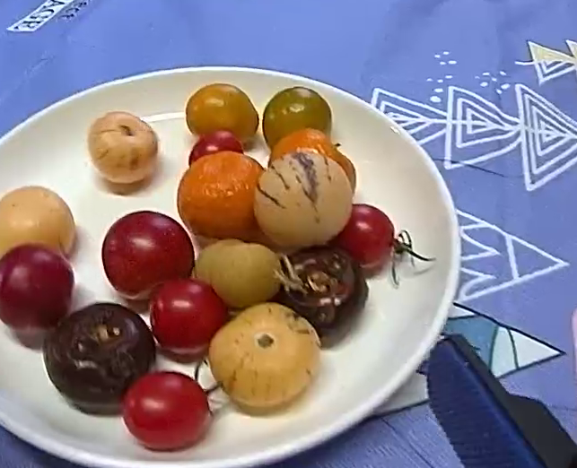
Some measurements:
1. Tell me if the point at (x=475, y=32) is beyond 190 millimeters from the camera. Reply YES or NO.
YES
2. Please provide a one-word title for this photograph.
Produce
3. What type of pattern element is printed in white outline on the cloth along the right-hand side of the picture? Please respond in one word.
Triangles
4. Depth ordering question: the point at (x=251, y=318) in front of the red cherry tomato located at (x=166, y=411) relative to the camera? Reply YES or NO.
NO
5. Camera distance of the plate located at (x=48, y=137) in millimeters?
305
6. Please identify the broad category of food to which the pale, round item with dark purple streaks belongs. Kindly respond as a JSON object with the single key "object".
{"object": "fruit"}
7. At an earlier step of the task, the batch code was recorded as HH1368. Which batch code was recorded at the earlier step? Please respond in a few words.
Batch code HH1368
